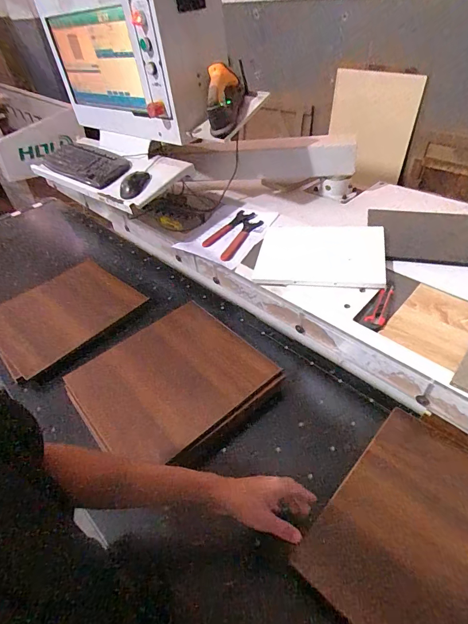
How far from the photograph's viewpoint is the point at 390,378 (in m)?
0.743

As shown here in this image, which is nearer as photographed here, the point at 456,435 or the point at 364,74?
the point at 456,435

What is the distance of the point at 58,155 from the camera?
1.159 meters

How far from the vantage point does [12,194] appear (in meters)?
2.267

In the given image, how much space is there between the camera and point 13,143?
200.6 centimetres

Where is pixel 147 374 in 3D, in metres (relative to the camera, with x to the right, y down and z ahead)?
(-0.199, 0.144, 0.822)

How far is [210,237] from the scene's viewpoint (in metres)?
1.089

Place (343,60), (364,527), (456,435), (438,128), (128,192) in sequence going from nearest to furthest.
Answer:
(364,527) → (456,435) → (128,192) → (438,128) → (343,60)

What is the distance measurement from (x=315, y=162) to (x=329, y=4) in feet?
4.243

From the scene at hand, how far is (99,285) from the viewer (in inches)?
44.14

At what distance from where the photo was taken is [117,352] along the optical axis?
860mm

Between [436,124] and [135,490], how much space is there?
2141 millimetres

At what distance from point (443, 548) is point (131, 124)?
4.039ft

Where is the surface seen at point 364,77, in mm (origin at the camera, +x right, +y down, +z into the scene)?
(748, -1347, 2056)

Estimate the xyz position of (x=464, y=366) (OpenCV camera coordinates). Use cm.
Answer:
(42.8, 10.1, 66.6)

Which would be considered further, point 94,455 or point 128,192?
point 128,192

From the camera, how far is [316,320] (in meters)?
0.816

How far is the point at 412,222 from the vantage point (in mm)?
1028

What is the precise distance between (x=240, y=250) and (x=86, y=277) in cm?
50.7

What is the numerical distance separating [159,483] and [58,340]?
1.944ft

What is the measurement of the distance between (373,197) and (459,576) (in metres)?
0.997

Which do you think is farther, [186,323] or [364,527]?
[186,323]

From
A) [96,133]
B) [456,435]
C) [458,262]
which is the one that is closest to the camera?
[456,435]
